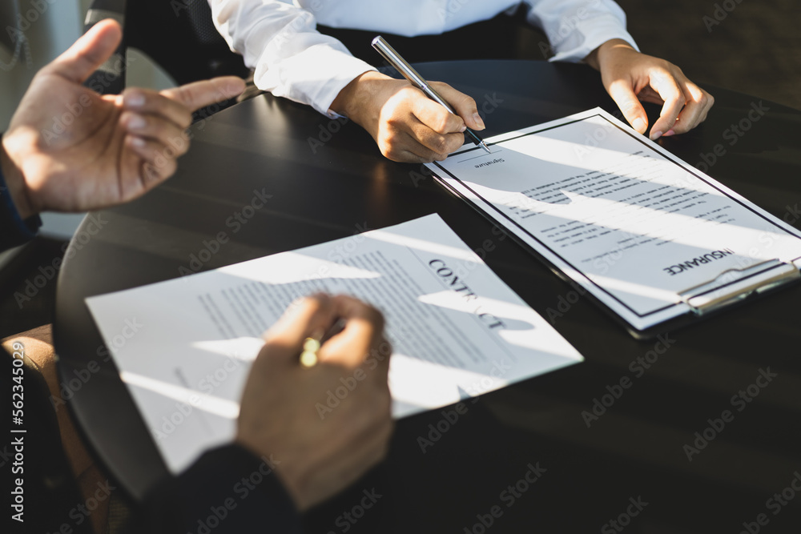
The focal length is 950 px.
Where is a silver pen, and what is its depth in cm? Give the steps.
Location: (419, 82)
Edge pixels: (374, 38), (491, 152)
Size in pixels = √((491 - 374)² + (152 - 38)²) = 163 px
True size ≈ 13.8 cm
Distance from the camera = focal length · true size / size in pixels = 950 · 13.8 / 163 = 80.4 cm
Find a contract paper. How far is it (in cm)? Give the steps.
Location: (367, 267)
Edge pixels: (110, 351), (527, 307)
Size in pixels = √((527 - 110)² + (351 - 307)²) = 419 px
True size ≈ 28.4 cm
Distance from the camera = focal length · true size / size in pixels = 950 · 28.4 / 419 = 64.4 cm
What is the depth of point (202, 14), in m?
1.09
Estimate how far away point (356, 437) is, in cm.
56.7
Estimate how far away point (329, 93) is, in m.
0.83
